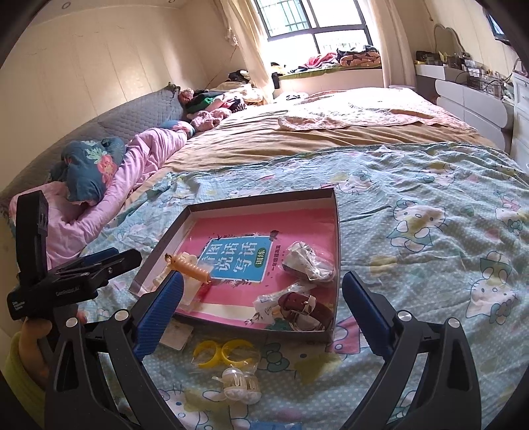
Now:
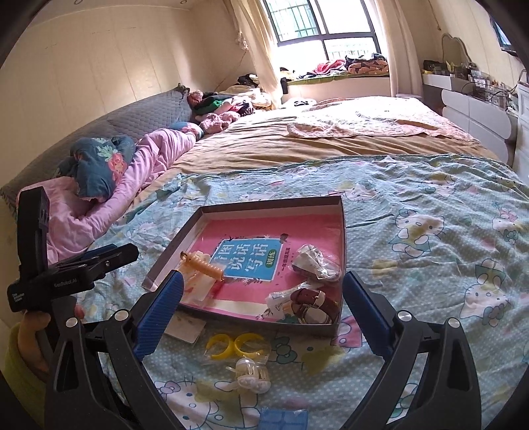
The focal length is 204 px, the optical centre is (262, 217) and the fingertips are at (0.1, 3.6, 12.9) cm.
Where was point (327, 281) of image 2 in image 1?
[320, 282]
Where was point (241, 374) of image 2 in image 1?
[228, 386]
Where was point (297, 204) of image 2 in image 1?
[288, 198]
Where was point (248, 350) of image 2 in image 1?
[236, 358]
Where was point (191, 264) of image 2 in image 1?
[177, 266]
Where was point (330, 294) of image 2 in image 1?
[323, 296]
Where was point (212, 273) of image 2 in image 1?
[197, 275]
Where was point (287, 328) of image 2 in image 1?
[277, 335]
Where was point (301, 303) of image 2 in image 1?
[289, 309]
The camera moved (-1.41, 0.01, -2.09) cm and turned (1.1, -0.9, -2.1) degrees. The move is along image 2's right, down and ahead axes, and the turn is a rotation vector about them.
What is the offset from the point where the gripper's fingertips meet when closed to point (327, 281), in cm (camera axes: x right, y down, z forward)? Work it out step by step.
Same point in image 1: (320, 282)
Lens distortion: small
Without the rotation = (320, 282) rotated by (-1.1, 0.9, 2.1) degrees = (321, 289)
Parallax in y = 289 - 281 = 8 px, too small to triangulate
Depth ~ 22.2 cm
Right of the camera ~ 7.6 cm
Down from the camera ~ 7.5 cm
Offset = (right, down, depth) - fingertips = (7.6, 7.5, 22.2) - (0.1, 3.6, 12.9) = (7.5, 3.9, 9.3) cm
Would closing now pinch that exact spot? no
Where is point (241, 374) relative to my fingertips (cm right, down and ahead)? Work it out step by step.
Same point in image 1: (228, 386)
Lens distortion: too large to triangulate
Depth ~ 15.4 cm
Right of the camera ~ -2.0 cm
Down from the camera ~ 15.4 cm
Offset = (right, down, depth) - fingertips = (-2.0, 15.4, 15.4) - (0.1, 3.6, 12.9) = (-2.1, 11.8, 2.5) cm
Would closing now pinch that exact spot? no
